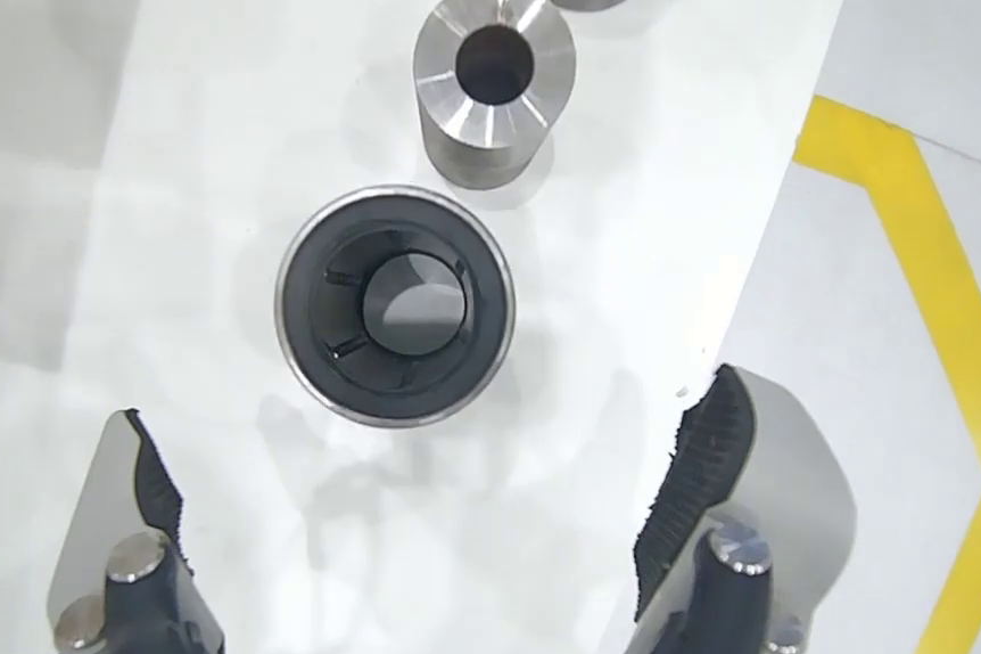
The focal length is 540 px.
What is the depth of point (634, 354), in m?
0.179
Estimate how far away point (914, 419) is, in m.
0.764
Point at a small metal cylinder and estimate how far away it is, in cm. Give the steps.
Pixel: (496, 51)
Edge pixels: (414, 84), (573, 84)
Apparent span = 573 − 414 = 159 px
Actual span ≈ 3.7 cm
Depth = focal length × actual span / apparent span = 540 × 3.7 / 159 = 12.6 cm
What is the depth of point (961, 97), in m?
0.705
